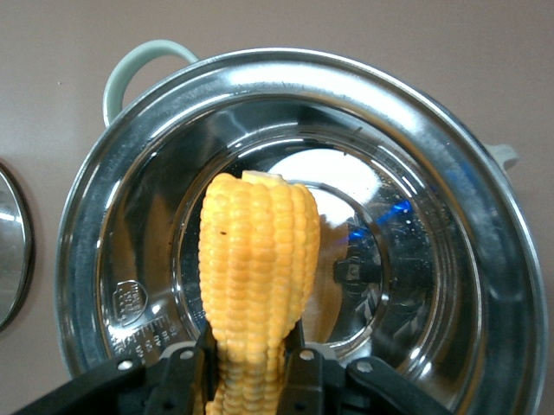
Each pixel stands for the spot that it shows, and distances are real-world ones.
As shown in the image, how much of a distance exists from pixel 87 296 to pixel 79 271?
0.015m

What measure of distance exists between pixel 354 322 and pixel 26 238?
376 millimetres

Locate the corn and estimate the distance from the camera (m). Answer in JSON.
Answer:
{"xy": [255, 268], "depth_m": 0.120}

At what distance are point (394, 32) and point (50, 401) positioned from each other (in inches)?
12.05

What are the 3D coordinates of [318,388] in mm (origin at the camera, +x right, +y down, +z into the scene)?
(11, 51, 94)

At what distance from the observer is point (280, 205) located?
0.405ft

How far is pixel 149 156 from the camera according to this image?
0.192 m

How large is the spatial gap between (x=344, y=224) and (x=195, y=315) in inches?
4.90

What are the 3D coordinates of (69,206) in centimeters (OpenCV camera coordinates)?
(-11.8, -0.2, 18.6)

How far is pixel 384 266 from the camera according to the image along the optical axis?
0.224m

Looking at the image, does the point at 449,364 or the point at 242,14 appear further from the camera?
the point at 242,14

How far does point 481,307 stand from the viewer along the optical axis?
0.476 feet

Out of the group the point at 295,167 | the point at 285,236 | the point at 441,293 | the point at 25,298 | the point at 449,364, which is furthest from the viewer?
the point at 25,298

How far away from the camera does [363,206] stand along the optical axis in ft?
0.736

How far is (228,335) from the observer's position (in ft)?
0.414

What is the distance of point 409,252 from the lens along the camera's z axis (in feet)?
0.686

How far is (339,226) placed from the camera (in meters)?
0.236

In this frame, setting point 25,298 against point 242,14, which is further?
point 25,298
